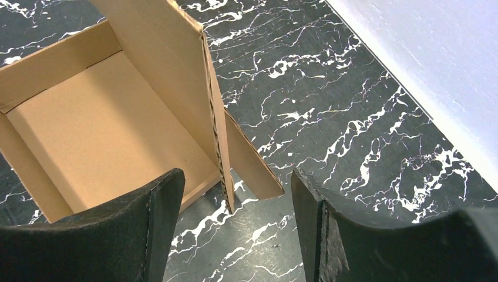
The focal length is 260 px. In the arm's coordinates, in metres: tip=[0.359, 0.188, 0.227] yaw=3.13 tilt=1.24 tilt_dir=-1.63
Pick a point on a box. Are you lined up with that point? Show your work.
Box: pixel (114, 116)
Spot straight below the gripper: (219, 212)
Offset right in the picture ≈ -0.154 m
Offset up in the picture ≈ 0.131 m
Picture right, in the arm's axes = (cos(yaw), sin(yaw)) = (cos(3.13), sin(3.13)) = (-1.000, 0.012)
Picture up, in the arm's axes = (-sin(yaw), cos(yaw)) = (-0.012, -1.000)
Move = offset right × picture right + offset up × picture up = -0.154 × (-1.000, 0.012) + 0.131 × (-0.012, -1.000) = (0.152, -0.133) m
Goal = tip + move = (0.359, 0.188) + (0.152, -0.133) = (0.511, 0.055) m
Distance to move = √(0.152² + (-0.133)²) = 0.202 m
Lined up (within 0.02 m)? 0.202 ≥ 0.02, so no
